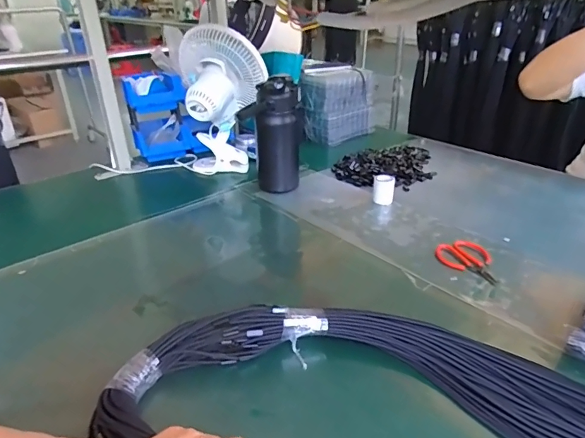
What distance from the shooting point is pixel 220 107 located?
0.951 metres

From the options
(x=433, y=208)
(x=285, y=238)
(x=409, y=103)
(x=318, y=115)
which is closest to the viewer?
(x=433, y=208)

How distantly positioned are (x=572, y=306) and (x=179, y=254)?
2.731 feet

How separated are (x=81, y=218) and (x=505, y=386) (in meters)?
0.970

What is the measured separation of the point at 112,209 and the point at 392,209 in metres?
0.687

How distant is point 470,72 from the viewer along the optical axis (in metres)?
1.509

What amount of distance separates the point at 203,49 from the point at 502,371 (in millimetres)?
840

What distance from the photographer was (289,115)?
902mm

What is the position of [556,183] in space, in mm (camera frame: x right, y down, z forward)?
(655, -89, 1070)

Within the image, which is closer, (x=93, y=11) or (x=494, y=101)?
(x=93, y=11)

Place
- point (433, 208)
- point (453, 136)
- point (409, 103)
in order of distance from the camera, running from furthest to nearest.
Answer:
point (409, 103) → point (453, 136) → point (433, 208)

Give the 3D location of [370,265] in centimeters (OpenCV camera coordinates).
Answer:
(12.5, 7.5, 69.2)

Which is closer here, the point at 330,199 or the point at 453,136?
the point at 330,199

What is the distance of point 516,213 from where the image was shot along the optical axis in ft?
2.931

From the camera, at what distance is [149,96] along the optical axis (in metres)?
1.074

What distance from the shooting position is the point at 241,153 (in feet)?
3.625

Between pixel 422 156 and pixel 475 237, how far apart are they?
406 millimetres

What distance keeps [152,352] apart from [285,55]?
85.2 centimetres

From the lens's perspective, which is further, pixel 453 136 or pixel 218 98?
pixel 453 136

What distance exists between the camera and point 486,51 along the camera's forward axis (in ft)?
4.716

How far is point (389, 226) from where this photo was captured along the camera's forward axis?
819mm

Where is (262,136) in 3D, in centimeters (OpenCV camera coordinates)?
(-6.3, -17.5, 90.6)

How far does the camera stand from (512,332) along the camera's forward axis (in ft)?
1.872
